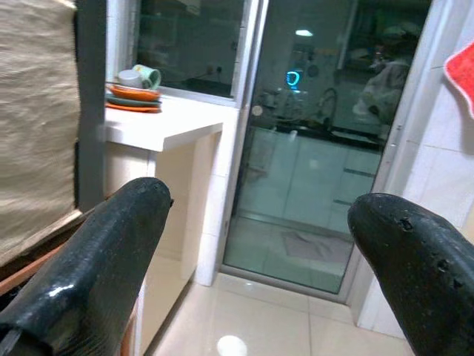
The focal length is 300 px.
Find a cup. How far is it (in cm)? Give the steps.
Position in the image: (150, 76)
Edges: (143, 86), (149, 67)
Span in pixels = sqrt((149 - 143)**2 + (86 - 67)**2) = 20 px
True span ~ 6.7 cm
Depth = focal length * true span / span in pixels = 300 * 6.7 / 20 = 100.5 cm
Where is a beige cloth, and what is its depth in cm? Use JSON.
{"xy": [38, 76], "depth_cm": 38.1}
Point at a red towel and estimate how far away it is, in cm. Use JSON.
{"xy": [460, 64], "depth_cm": 88.1}
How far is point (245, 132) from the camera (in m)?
1.18
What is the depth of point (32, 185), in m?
0.41
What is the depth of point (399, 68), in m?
1.06
